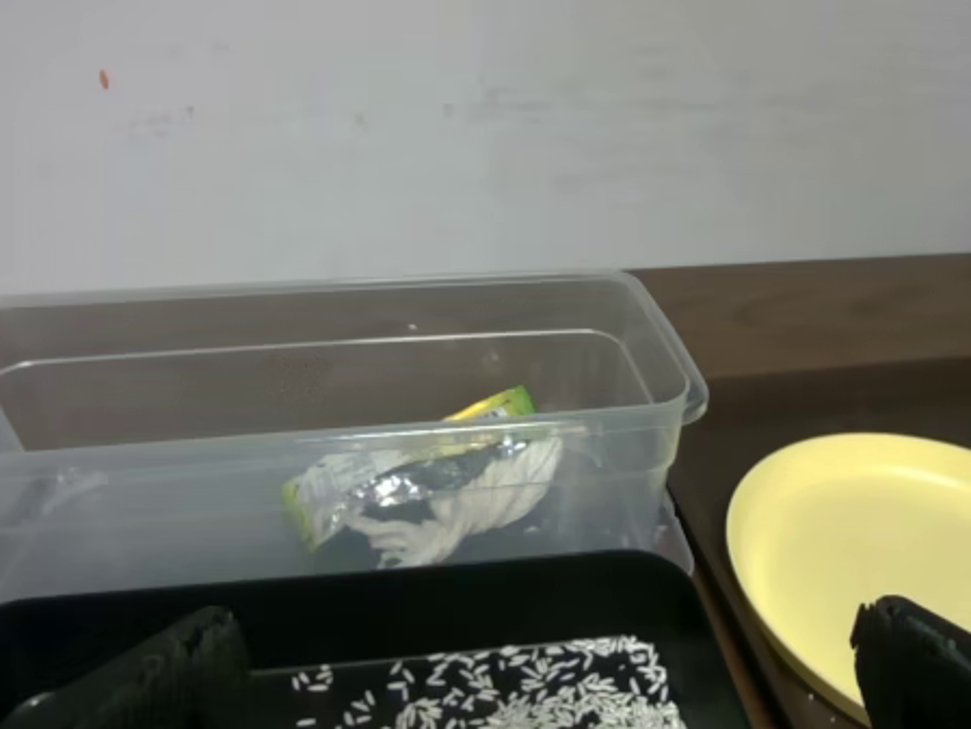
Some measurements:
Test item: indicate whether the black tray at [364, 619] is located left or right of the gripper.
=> Looks like left.
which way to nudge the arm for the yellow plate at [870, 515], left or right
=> Hmm, right.
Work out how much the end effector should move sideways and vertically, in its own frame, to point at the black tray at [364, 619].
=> Move the gripper 6.8 cm left and 12.2 cm down.
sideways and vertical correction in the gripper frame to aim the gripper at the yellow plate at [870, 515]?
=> You'd move 16.1 cm right and 13.6 cm down.
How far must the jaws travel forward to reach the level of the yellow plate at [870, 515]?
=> Looks like 21.4 cm.
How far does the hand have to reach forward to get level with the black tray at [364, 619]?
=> About 12.9 cm, forward only.
